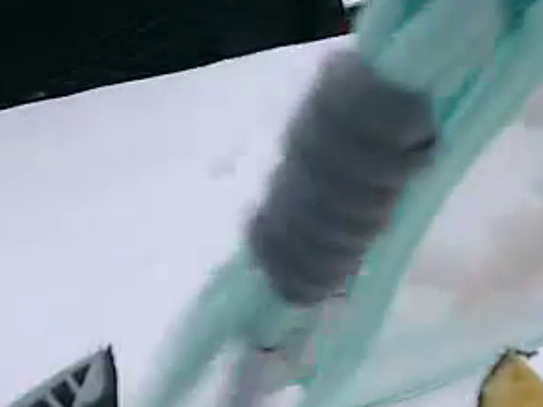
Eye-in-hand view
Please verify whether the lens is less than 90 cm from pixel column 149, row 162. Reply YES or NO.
YES
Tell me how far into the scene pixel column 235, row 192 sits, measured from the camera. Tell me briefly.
Pixel column 235, row 192 sits about 43.5 cm away.
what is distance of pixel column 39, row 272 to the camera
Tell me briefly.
About 39.0 cm.
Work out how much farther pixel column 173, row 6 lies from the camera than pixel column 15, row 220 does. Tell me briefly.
Approximately 38.4 cm.
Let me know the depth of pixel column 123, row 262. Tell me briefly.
It's about 39.5 cm away.
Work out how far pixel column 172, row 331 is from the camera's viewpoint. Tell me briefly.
Estimated at 35.7 cm.
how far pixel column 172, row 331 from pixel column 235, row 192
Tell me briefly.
Roughly 10.1 cm.
